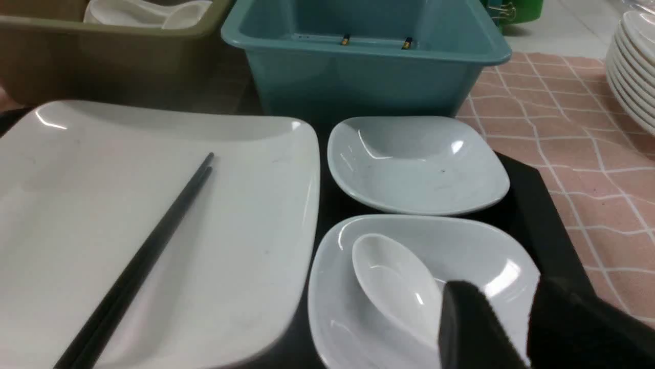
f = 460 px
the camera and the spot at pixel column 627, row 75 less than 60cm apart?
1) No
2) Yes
2
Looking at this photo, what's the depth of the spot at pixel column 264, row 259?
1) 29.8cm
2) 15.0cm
1
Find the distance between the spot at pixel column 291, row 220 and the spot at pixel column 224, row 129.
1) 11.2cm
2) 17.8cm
1
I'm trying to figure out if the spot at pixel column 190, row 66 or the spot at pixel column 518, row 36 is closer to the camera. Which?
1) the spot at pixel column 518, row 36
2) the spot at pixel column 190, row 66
2
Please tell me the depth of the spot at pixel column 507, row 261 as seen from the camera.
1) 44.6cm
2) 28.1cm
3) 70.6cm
2
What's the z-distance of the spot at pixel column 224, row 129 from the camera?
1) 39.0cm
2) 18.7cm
1
